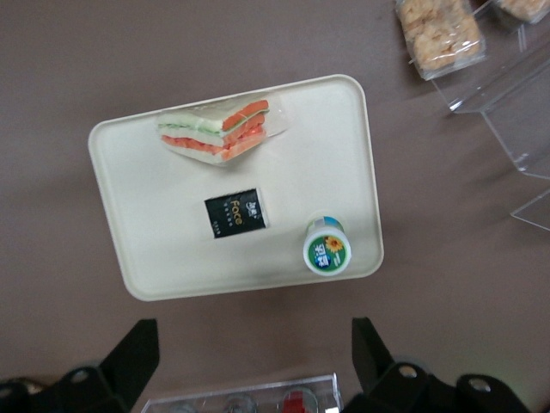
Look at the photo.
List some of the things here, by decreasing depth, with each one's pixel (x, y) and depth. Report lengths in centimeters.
1. white rectangular tray: [153, 196]; 47.1 cm
2. black packet: [235, 213]; 43.3 cm
3. clear plastic container: [510, 89]; 39.4 cm
4. wrapped sandwich: [217, 132]; 34.0 cm

